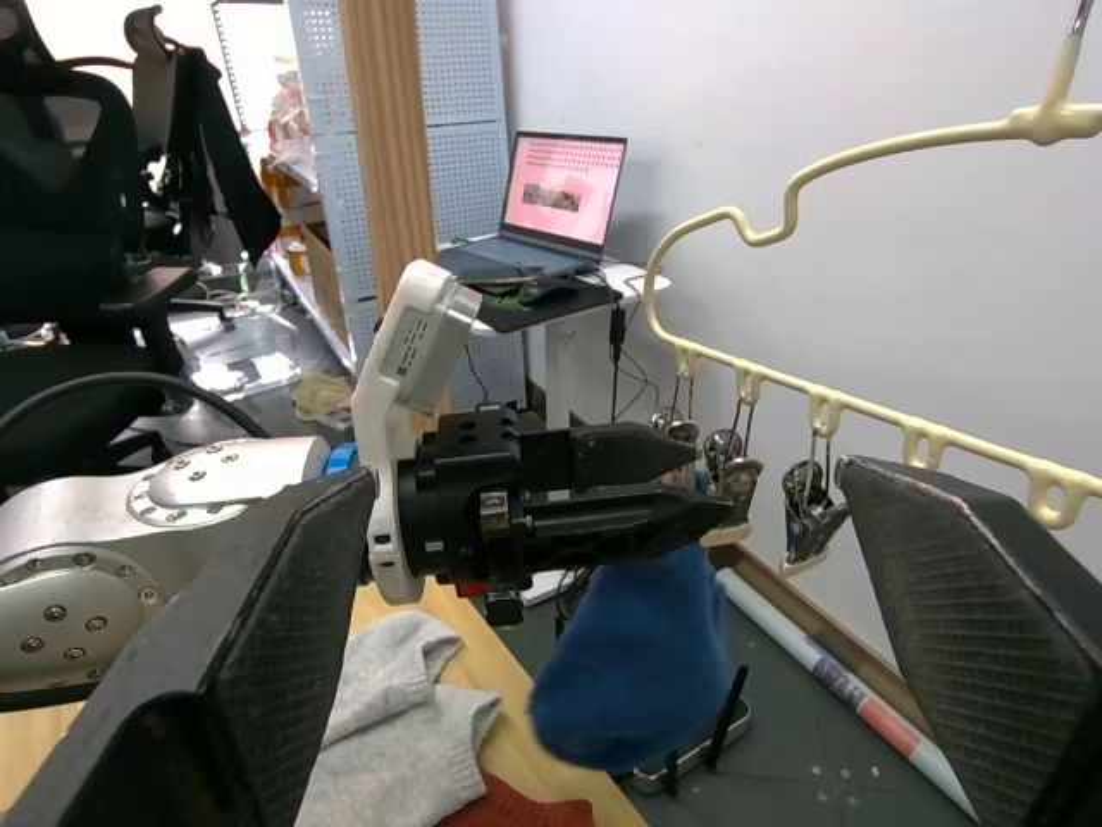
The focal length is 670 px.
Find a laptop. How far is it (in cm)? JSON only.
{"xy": [563, 176], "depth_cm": 136.8}
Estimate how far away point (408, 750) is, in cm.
37.4
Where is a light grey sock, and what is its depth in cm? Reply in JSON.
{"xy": [396, 659], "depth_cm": 42.9}
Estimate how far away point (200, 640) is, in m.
0.062
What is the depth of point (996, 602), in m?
0.070
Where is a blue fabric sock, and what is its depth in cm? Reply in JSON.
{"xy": [637, 676], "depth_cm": 27.9}
